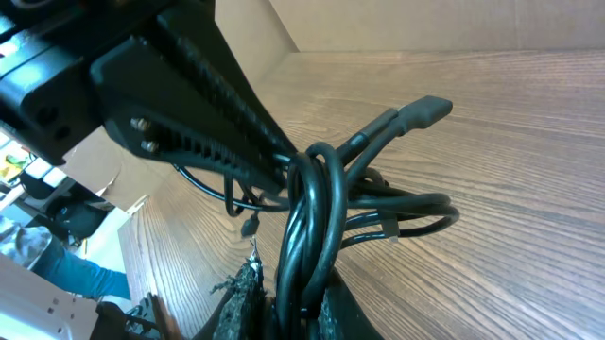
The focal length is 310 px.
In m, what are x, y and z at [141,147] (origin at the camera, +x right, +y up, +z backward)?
(-0.072, 0.009, -0.138)

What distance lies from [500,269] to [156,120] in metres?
0.37

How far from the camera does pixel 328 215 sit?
88mm

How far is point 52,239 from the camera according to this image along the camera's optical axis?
1.39 metres

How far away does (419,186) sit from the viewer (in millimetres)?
448

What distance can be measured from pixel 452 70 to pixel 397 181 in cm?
26.1

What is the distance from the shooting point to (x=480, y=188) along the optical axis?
1.299 feet

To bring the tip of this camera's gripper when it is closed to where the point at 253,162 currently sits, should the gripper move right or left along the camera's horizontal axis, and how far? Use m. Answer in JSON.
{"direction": "left", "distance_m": 0.018}

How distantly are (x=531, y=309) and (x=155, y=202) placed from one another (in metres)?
0.89

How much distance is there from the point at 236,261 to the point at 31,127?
492 millimetres

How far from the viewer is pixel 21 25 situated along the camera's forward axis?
9.5cm

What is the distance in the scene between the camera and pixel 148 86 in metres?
0.10

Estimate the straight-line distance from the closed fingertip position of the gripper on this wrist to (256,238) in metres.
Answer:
0.49

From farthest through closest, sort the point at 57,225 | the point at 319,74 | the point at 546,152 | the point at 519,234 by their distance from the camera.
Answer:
1. the point at 57,225
2. the point at 319,74
3. the point at 546,152
4. the point at 519,234

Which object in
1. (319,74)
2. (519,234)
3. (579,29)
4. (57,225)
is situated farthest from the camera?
(57,225)

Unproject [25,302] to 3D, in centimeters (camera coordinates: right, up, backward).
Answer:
(-28.9, -14.1, -32.0)

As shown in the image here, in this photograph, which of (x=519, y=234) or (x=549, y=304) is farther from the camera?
(x=519, y=234)

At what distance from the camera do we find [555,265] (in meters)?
0.30

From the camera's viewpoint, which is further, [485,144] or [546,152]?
[485,144]

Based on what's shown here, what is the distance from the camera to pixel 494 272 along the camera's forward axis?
12.94 inches

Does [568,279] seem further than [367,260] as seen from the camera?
No

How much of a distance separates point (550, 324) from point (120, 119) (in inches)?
14.86

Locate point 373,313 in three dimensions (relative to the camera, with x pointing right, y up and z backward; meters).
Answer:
(0.090, -0.176, -0.370)

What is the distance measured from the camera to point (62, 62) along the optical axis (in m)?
0.09

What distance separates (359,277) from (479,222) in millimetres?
165

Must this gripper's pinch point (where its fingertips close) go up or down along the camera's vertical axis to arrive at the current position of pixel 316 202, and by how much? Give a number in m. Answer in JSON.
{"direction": "up", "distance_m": 0.025}

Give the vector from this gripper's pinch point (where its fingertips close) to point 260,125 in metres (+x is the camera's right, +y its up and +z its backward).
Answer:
(-0.016, 0.052, -0.029)
